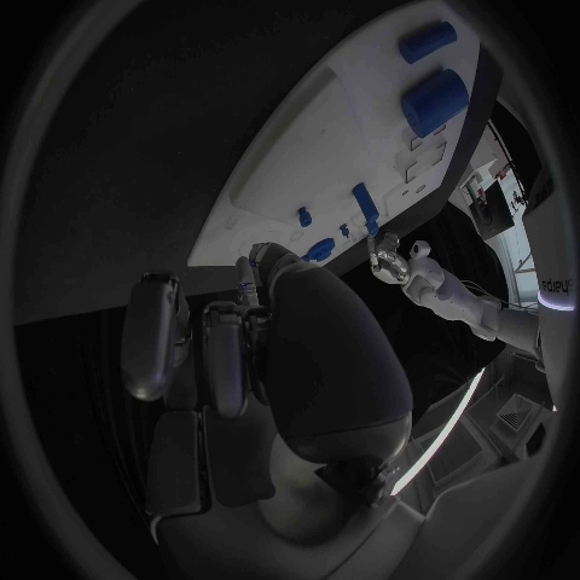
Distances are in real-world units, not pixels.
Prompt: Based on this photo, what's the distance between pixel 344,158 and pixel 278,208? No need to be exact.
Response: 72 mm

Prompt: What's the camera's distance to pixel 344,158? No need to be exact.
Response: 120 mm

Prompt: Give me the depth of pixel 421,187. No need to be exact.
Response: 230 mm

